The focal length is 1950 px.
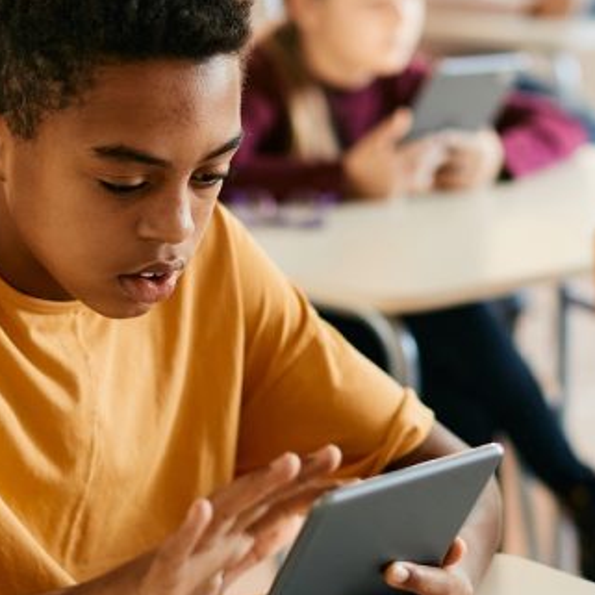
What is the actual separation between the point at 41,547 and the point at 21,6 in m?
0.37

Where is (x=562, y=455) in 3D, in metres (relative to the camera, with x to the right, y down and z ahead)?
(0.36, 0.22, 2.67)

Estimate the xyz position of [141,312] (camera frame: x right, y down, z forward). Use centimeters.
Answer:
(-10, 1, 127)

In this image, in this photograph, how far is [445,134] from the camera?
2.87 m

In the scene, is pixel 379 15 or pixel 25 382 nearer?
pixel 25 382

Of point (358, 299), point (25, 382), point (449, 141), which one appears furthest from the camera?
point (449, 141)

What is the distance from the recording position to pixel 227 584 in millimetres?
1638

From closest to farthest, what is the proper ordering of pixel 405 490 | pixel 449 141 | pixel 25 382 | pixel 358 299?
pixel 405 490 → pixel 25 382 → pixel 358 299 → pixel 449 141

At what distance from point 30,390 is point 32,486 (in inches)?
3.0

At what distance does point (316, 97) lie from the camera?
9.59 feet

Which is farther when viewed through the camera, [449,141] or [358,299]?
[449,141]

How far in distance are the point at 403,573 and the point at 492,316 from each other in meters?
1.60

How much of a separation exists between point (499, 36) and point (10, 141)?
11.1 feet

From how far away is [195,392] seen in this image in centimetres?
148

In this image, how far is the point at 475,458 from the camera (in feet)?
3.83

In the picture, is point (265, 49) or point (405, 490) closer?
point (405, 490)

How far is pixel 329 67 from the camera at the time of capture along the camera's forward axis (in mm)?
2936

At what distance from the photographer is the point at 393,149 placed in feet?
9.19

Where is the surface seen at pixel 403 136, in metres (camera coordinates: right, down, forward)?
(0.15, -0.23, 2.83)

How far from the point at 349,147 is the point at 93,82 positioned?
5.80 ft

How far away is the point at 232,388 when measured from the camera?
58.9 inches

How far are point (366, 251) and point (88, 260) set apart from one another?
132 cm

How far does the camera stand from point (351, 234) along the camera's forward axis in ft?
8.66
